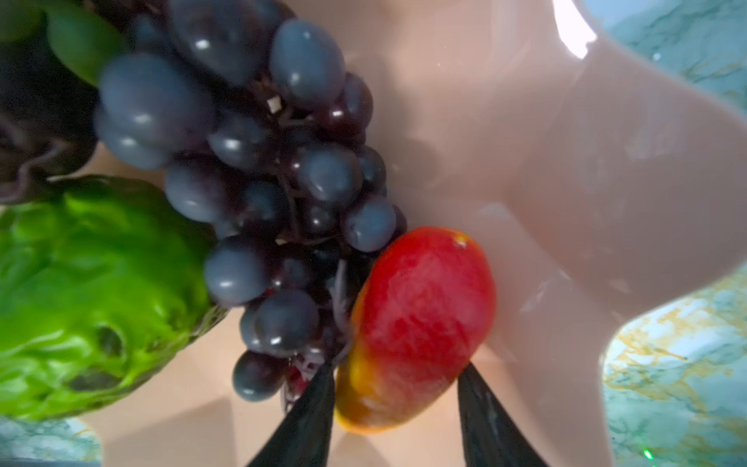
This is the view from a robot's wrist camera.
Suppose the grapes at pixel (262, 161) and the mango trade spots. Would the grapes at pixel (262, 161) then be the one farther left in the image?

no

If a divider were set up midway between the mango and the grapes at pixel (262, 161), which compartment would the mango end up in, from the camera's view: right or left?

right

